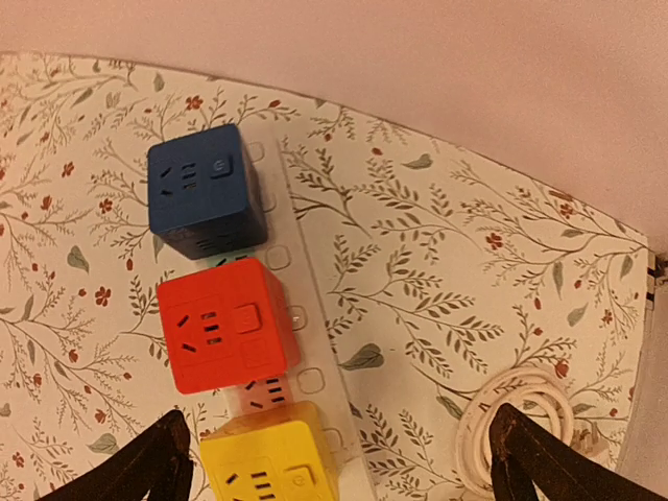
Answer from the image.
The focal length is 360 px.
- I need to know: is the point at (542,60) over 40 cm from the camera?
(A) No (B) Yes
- (A)
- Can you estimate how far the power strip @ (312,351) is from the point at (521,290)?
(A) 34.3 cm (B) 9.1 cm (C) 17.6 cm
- (C)
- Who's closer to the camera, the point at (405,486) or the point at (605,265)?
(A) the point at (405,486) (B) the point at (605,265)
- (A)
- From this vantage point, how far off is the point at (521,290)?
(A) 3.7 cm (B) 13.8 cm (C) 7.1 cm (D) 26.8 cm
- (D)
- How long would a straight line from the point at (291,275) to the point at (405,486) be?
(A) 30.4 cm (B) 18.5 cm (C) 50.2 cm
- (B)
